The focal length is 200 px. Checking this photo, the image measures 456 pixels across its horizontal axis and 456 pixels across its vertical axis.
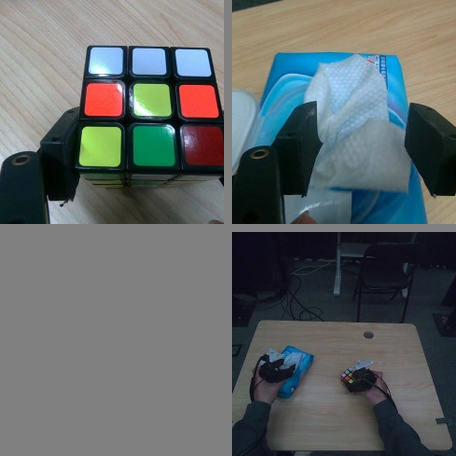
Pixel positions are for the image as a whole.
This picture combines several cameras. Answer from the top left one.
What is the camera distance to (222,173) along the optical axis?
0.221ft

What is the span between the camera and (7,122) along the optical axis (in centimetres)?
14.4

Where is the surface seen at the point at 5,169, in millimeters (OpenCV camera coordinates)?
(-32, 17, 62)

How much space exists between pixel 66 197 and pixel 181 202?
79 mm

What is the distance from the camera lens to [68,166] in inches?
2.78

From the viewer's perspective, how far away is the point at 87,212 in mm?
120

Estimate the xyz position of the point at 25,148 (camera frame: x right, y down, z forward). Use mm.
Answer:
(-56, 24, 136)

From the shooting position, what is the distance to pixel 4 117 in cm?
14.6

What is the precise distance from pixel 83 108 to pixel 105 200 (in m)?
0.07

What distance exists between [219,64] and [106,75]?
123 millimetres

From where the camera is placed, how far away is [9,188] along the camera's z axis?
0.181ft

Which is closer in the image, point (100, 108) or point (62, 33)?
point (100, 108)

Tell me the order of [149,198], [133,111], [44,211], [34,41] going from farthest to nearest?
[34,41]
[149,198]
[133,111]
[44,211]

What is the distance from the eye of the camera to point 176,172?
0.07m

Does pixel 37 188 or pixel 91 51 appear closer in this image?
pixel 37 188

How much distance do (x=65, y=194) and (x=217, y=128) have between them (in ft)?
0.20

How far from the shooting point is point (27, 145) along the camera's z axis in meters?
0.14
